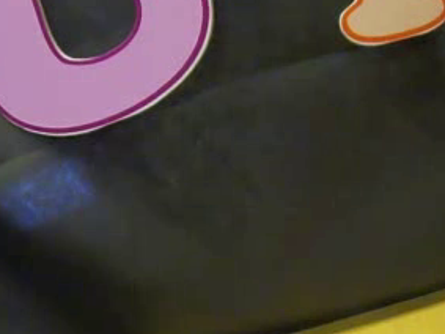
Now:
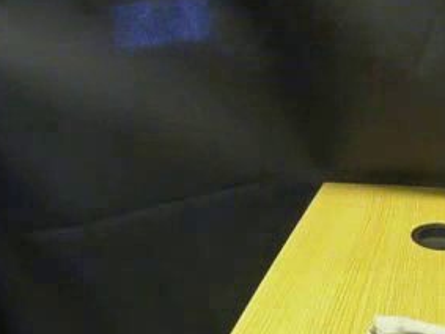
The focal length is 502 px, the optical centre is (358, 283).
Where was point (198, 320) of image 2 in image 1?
out of view
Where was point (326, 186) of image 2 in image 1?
out of view
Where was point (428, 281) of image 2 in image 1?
out of view
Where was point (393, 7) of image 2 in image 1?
[98, 226]
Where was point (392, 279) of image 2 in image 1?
out of view
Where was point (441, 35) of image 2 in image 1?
[147, 234]
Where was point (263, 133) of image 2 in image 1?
out of view
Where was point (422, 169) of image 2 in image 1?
out of view
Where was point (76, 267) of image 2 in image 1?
out of view
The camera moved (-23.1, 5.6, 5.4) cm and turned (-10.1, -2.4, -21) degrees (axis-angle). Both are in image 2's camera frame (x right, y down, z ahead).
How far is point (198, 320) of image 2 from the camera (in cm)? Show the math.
In image 1: out of view, so can't triangulate
Estimated depth ~ 61.7 cm
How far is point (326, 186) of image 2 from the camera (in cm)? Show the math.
In image 1: out of view, so can't triangulate
Estimated depth ~ 55.7 cm
